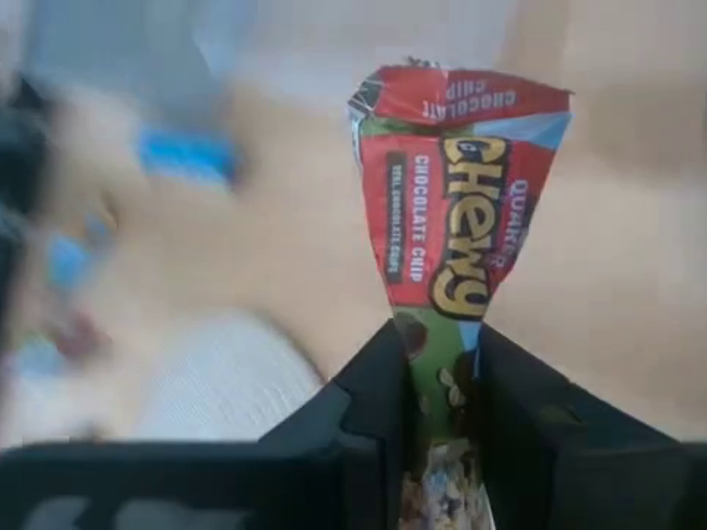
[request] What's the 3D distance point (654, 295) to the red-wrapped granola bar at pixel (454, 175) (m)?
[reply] about 0.165m
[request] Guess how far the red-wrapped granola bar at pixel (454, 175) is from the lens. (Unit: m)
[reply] about 0.076m
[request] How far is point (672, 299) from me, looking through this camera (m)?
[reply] about 0.188m
